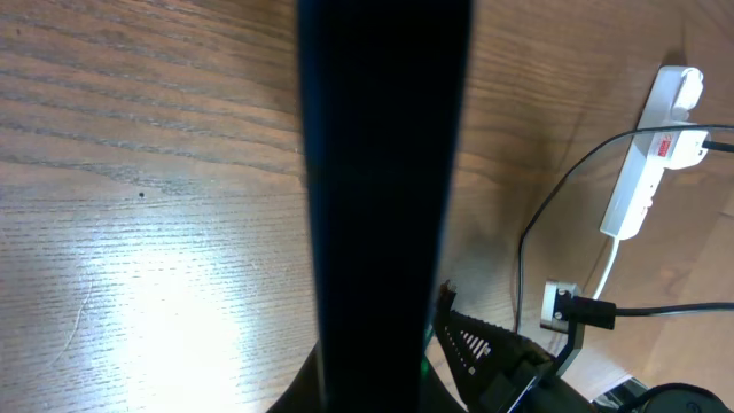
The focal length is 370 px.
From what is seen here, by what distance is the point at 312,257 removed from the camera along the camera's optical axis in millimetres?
271

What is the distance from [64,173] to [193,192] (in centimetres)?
5.9

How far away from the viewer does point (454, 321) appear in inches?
13.28

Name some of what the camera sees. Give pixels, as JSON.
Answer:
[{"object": "dark upright bar", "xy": [384, 172]}]

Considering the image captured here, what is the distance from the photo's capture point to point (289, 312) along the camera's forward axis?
0.916ft

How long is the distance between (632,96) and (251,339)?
460mm

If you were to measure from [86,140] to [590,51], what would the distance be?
40.0 centimetres

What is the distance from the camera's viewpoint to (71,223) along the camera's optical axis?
0.621ft

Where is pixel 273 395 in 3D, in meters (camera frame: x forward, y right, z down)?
(0.301, -0.078, 0.153)

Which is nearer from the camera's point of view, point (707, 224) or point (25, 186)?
point (25, 186)

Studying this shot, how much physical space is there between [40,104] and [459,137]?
0.259 m

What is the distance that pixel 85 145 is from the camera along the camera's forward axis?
0.593 ft

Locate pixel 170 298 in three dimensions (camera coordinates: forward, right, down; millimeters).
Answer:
(230, -124, 57)

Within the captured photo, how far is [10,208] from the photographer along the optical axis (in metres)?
0.175

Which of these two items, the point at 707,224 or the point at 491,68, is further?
the point at 707,224

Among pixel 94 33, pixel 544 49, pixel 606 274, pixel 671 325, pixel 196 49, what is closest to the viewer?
pixel 94 33

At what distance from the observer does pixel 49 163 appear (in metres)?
0.176

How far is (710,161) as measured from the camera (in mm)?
595
